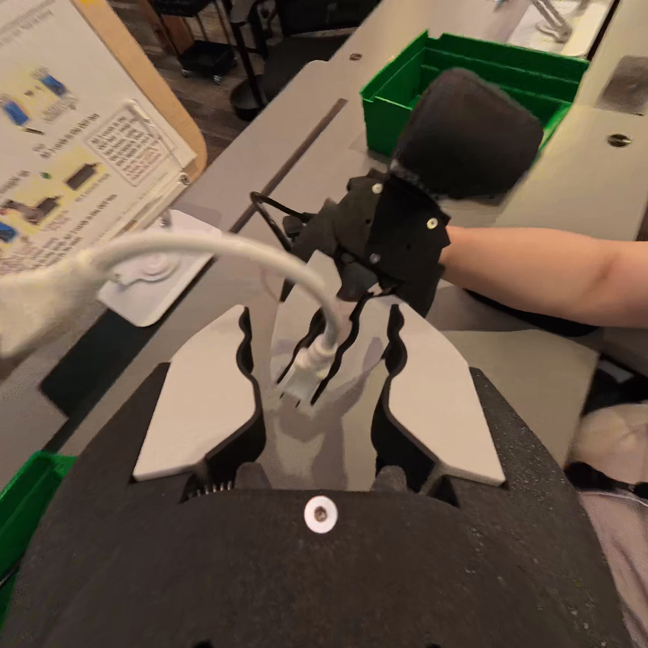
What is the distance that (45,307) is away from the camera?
100mm

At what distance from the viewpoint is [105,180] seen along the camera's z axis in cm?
32.9

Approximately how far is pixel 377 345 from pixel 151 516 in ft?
0.474

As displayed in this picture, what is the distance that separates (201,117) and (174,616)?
254.6 cm

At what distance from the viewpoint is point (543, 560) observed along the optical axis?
0.156 feet

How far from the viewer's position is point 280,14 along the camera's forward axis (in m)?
1.214

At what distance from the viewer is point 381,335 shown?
17.7 centimetres

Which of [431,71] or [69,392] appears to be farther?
[431,71]

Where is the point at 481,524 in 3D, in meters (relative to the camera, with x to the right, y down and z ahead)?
(0.028, 0.036, 0.049)

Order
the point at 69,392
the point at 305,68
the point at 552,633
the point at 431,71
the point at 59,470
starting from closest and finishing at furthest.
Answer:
the point at 552,633 < the point at 59,470 < the point at 69,392 < the point at 431,71 < the point at 305,68

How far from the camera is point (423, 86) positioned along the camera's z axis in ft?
1.876

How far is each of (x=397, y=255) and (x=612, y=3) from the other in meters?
1.101

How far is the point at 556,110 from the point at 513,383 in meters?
0.481

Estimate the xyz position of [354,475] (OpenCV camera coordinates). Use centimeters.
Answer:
(3.7, 18.7, 33.7)

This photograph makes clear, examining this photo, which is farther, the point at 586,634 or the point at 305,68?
the point at 305,68

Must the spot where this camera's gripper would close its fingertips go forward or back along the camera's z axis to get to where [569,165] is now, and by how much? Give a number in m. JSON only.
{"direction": "forward", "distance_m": 0.327}

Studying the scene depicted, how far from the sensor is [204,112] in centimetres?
193.1

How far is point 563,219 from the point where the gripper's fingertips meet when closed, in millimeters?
504

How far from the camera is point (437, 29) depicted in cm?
70.5

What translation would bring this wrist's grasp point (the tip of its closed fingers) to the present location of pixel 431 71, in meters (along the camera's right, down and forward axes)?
(0.214, -0.494, 0.396)

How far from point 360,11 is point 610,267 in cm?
156.1

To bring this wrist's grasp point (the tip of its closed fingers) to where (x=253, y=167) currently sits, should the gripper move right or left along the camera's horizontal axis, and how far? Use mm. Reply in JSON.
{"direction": "left", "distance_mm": 148}

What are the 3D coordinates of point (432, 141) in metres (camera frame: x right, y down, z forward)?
(0.037, -0.061, 0.091)

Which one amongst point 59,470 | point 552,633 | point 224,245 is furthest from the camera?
point 59,470

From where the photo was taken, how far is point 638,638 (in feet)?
0.897

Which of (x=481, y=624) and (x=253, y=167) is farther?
(x=253, y=167)

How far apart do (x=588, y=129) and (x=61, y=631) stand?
796mm
